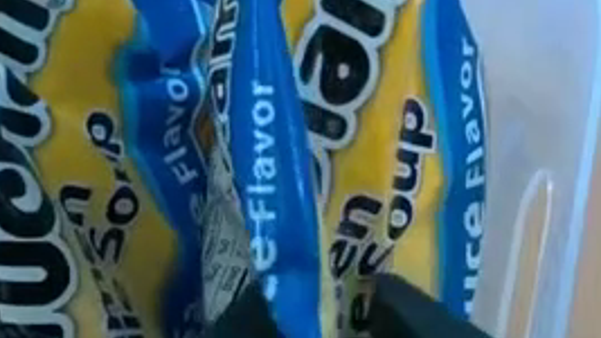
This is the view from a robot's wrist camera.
Question: What distance separates pixel (442,174) from the camera?
Answer: about 115mm

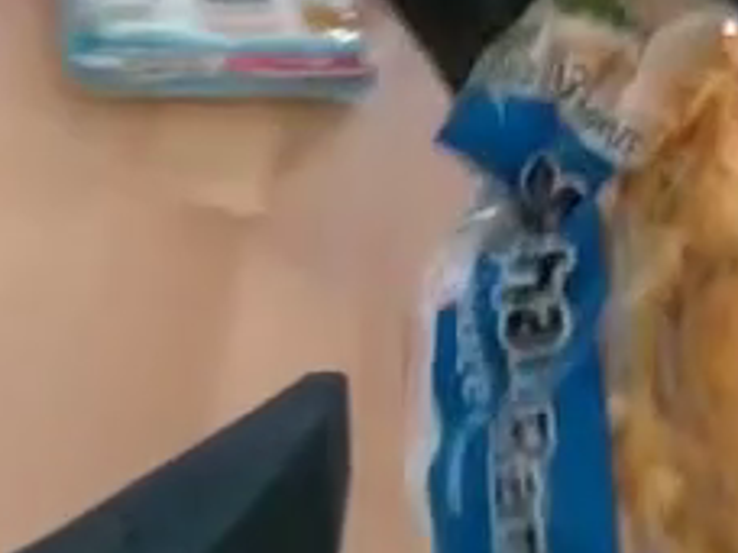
Question: What distance separates pixel (150,66) from the camera?
Answer: about 384mm

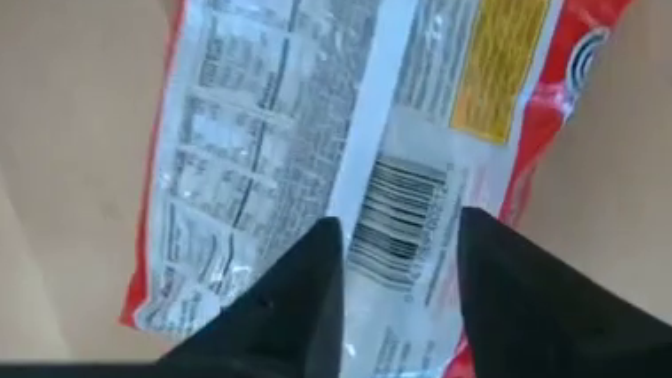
Question: What distance separates pixel (484,130) from the camera?
Answer: about 141mm

